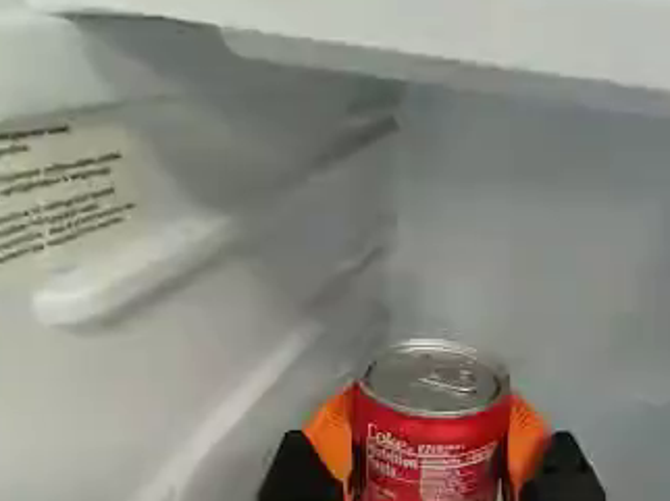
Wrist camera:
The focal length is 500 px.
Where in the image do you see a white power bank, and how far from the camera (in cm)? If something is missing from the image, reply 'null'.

null

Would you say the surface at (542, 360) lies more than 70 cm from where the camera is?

no

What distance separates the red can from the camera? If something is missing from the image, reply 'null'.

15.6 cm

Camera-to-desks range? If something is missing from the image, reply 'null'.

null

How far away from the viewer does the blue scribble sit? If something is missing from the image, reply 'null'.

null

